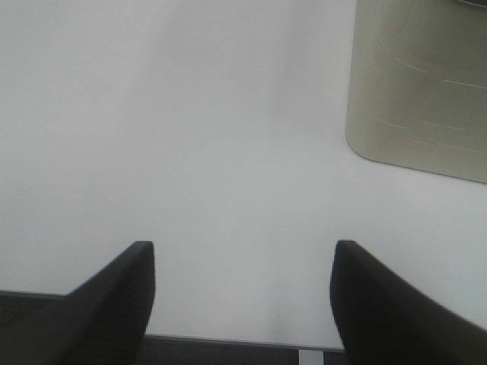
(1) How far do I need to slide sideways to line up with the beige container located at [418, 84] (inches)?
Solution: 5.3 in right
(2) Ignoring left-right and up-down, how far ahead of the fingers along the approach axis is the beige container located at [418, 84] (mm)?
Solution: Roughly 186 mm
